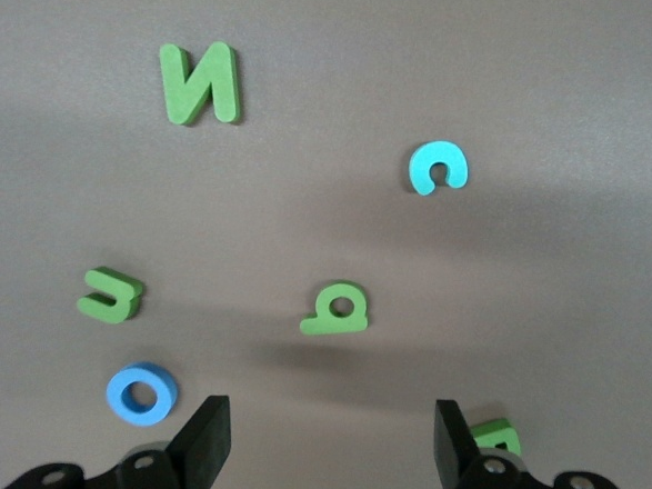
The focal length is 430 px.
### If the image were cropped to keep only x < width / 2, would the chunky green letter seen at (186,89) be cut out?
no

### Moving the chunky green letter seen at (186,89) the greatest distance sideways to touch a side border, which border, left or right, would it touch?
right

